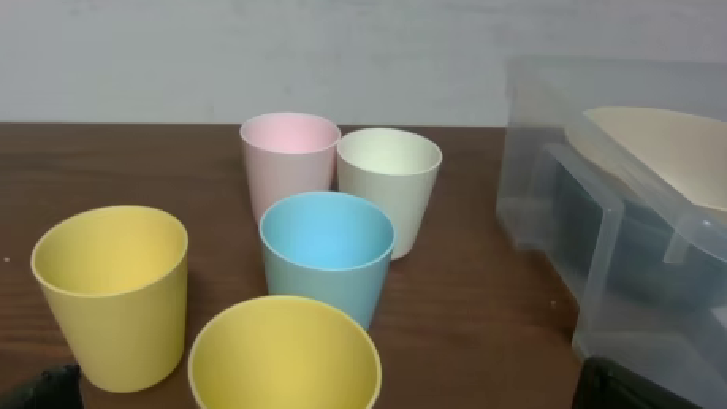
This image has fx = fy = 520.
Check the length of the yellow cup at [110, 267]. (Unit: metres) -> 0.100 m
